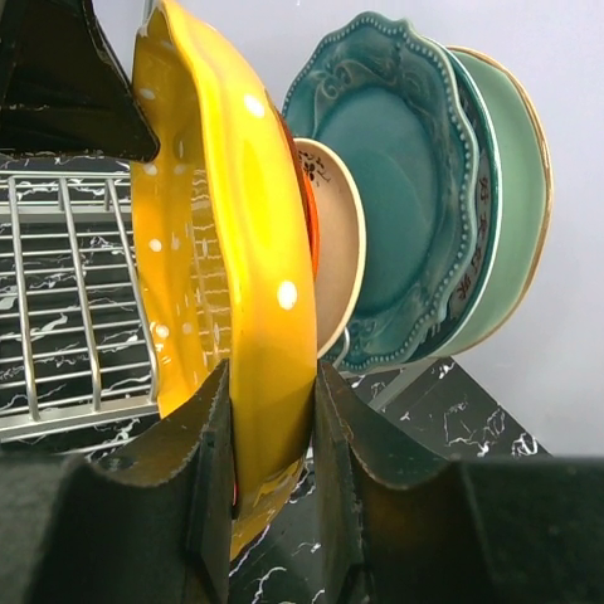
**Question:** Whether the mint green plate seen at (516, 122) is to the gripper's right. Return a boolean.
**Answer:** True

